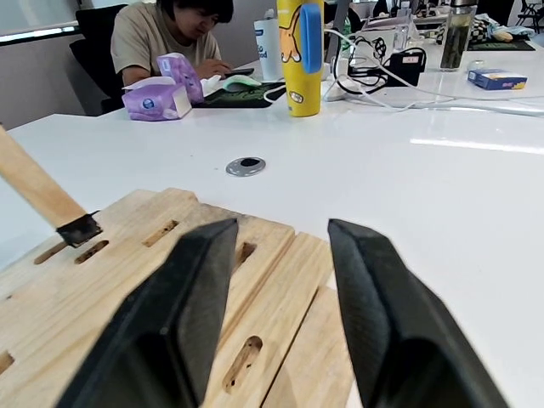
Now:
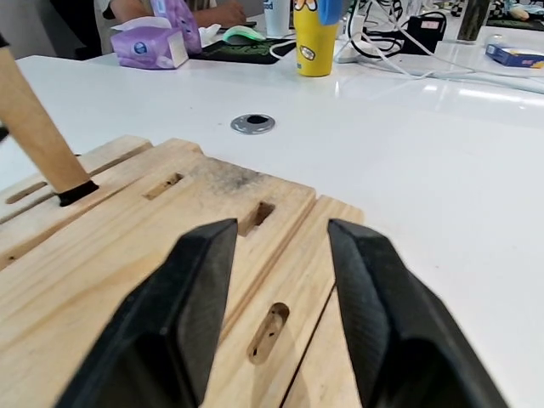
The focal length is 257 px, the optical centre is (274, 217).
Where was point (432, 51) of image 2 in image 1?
[413, 84]
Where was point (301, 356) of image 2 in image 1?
[269, 385]
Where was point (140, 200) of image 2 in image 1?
[140, 247]
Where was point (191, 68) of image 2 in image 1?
[194, 117]
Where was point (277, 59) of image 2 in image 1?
[270, 104]
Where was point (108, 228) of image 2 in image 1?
[111, 274]
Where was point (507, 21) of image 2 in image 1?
[491, 44]
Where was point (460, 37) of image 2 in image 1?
[443, 66]
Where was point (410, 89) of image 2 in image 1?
[393, 122]
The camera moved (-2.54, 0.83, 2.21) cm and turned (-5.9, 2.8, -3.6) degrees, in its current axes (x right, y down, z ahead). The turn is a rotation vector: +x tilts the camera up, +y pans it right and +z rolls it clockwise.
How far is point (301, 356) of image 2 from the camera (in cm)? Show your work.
Match in image 1: (269, 385)
Lens distortion: small
With the camera's turn undone = (269, 385) rotated by (5.9, -2.8, 3.6) degrees = (248, 349)
Disparity in x = 248 - 301 = -53 px
Pixels from centre = 248 - 274 = -26 px
Depth = (focal length * move right - pixels from centre * move ahead) / disparity = (257 * (-2.54) - (-26) * 2.21) / (-53) = (-652.78 - (-57.46)) / (-53) = -595.32 / (-53) = 11.2 cm
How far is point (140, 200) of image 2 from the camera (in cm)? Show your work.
Match in image 1: (140, 247)
Lens distortion: small
With the camera's turn undone = (140, 247) rotated by (5.9, -2.8, 3.6) degrees = (123, 212)
Disparity in x = 123 - 140 = -17 px
Pixels from centre = 123 - 274 = -151 px
Depth = (focal length * move right - pixels from centre * move ahead) / disparity = (257 * (-2.54) - (-151) * 2.21) / (-17) = (-652.78 - (-333.71)) / (-17) = -319.07 / (-17) = 18.8 cm
